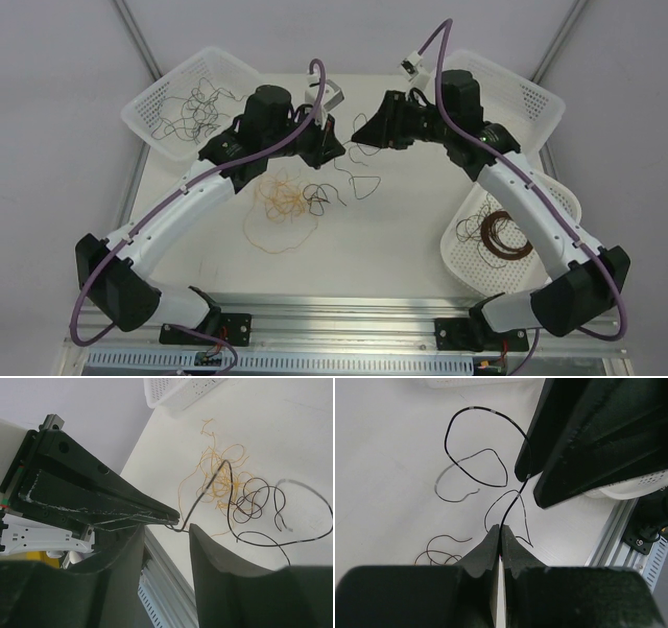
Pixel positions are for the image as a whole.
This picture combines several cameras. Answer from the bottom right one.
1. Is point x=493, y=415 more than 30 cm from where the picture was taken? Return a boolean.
True
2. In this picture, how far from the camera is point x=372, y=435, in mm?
428
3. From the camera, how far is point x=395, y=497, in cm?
40.4
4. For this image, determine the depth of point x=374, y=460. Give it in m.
0.416
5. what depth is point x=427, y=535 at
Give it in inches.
15.6
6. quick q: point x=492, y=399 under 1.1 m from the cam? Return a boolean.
True
